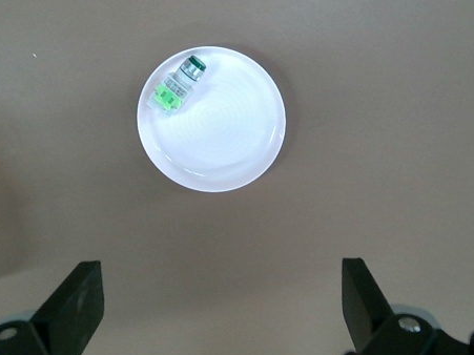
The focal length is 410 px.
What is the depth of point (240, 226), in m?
0.547
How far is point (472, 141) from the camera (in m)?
0.507
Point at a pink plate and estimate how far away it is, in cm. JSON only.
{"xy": [215, 159], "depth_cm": 52.6}
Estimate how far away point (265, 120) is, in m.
0.509
